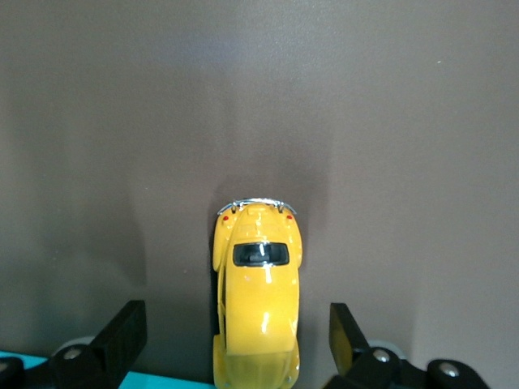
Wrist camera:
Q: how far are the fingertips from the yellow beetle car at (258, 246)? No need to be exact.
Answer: approx. 4 centimeters
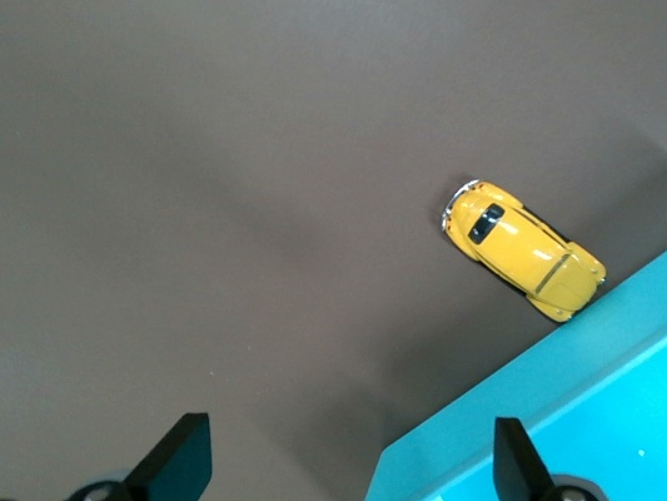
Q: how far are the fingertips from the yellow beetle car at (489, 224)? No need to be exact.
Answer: approx. 17 centimeters
